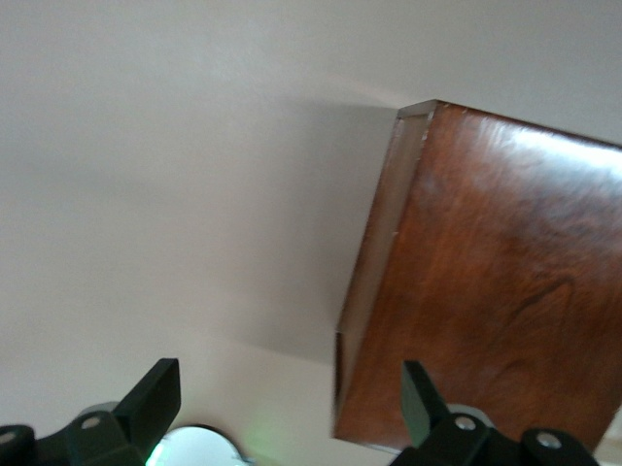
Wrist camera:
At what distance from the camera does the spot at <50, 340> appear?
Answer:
65.1 centimeters
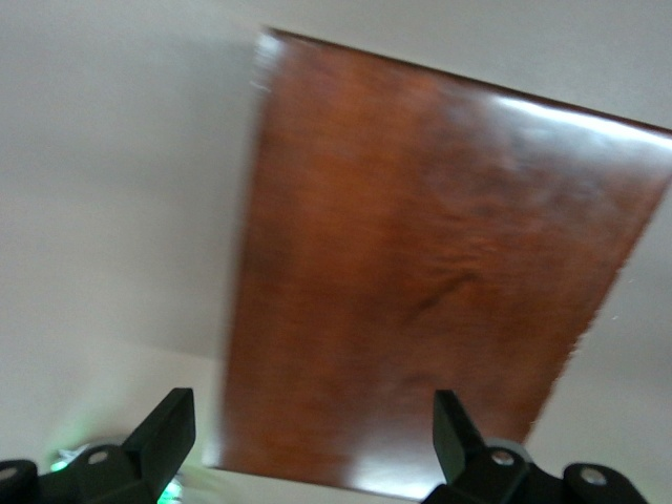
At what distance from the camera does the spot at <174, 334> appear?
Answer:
55.4 centimeters
